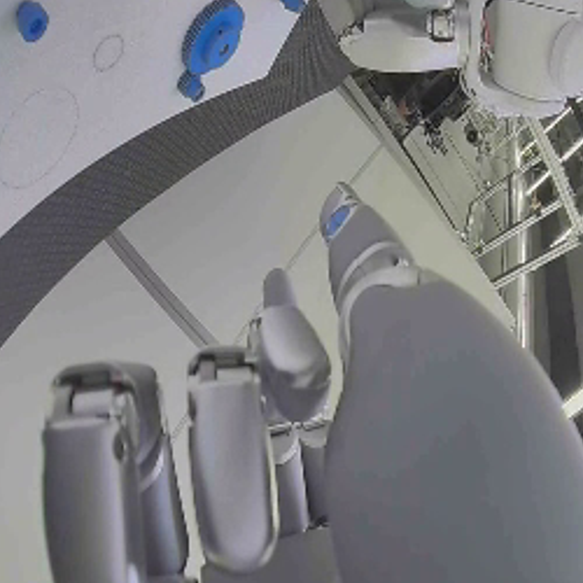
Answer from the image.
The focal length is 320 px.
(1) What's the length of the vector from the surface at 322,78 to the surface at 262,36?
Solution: 35 cm.
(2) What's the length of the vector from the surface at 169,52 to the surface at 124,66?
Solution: 4 cm.
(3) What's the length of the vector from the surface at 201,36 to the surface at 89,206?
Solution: 16 cm.
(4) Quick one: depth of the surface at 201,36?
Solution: 23 cm.
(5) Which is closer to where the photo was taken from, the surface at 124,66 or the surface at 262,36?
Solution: The surface at 124,66.
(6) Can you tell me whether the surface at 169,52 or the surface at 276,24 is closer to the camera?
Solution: The surface at 169,52.
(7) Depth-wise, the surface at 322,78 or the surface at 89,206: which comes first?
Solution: The surface at 89,206.
